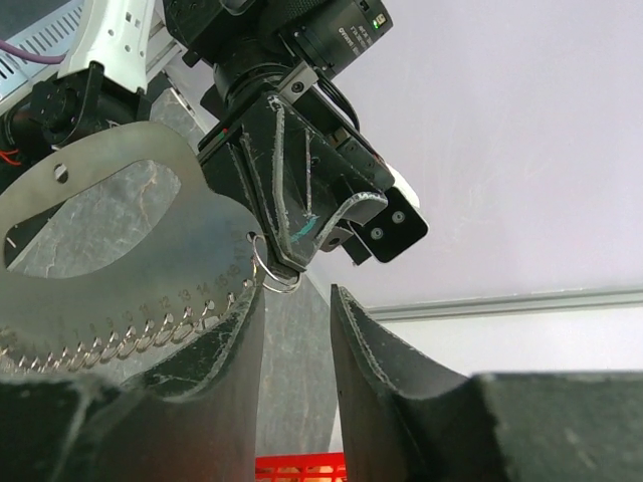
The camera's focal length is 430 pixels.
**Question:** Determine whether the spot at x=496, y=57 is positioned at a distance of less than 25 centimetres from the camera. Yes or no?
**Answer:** No.

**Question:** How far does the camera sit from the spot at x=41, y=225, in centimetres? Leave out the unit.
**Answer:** 44.5

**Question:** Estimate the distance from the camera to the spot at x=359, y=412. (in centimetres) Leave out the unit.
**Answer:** 7.2

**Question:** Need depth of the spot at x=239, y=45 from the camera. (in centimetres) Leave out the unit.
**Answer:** 28.5

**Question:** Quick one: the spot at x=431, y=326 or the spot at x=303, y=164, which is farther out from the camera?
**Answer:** spot at x=431, y=326

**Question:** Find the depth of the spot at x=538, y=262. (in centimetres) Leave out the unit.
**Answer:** 84.8

